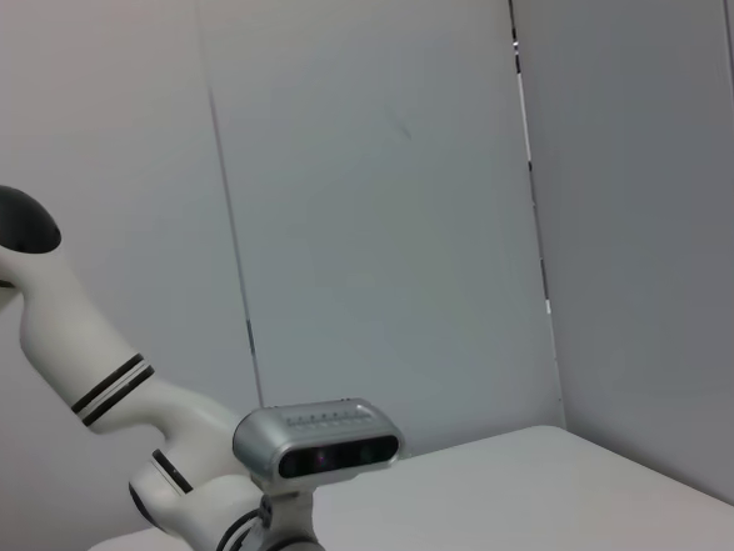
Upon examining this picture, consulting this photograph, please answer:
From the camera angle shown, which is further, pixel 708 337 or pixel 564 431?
pixel 564 431

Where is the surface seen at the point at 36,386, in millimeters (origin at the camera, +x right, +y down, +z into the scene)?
(-370, 125, 864)

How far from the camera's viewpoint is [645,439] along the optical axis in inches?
36.25

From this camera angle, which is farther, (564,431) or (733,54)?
(564,431)

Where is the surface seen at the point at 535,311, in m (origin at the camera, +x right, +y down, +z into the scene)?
(0.241, 0.052, 1.078)

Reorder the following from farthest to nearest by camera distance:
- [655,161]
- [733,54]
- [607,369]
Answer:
[607,369], [655,161], [733,54]

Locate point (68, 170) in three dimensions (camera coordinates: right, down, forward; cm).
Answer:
(-33.5, -11.8, 86.1)

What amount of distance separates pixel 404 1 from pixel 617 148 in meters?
0.336

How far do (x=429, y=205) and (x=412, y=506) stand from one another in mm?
390

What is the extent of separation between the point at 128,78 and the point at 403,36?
1.149 feet

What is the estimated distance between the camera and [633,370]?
92.2 centimetres

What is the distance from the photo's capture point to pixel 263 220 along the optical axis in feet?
3.081

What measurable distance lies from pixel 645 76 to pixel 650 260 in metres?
0.203

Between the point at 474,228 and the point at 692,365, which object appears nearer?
the point at 692,365

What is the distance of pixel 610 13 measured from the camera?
33.72 inches

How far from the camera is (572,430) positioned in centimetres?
107.8

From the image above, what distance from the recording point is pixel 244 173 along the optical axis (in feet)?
3.043

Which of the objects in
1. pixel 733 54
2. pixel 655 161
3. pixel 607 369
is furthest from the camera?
pixel 607 369

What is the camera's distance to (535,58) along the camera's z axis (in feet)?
3.313

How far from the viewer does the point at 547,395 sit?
3.571 feet

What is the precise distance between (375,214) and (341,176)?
0.067 m

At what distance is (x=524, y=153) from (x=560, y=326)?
0.249m

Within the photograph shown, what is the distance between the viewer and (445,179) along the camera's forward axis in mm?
1020
